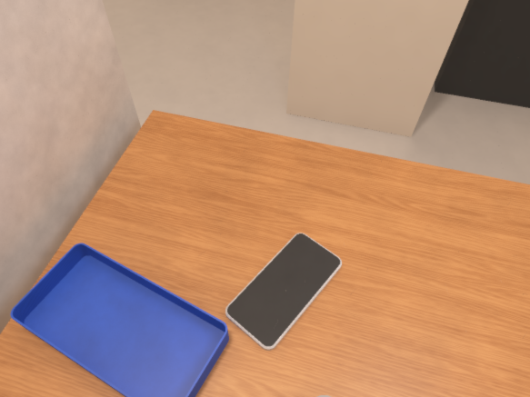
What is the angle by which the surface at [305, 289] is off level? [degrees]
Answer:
0°
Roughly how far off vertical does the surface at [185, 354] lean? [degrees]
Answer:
90°
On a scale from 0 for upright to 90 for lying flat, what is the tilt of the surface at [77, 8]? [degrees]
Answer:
0°
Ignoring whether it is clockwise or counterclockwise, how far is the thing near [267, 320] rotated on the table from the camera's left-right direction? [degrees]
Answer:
50°
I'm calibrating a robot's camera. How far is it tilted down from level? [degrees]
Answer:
52°
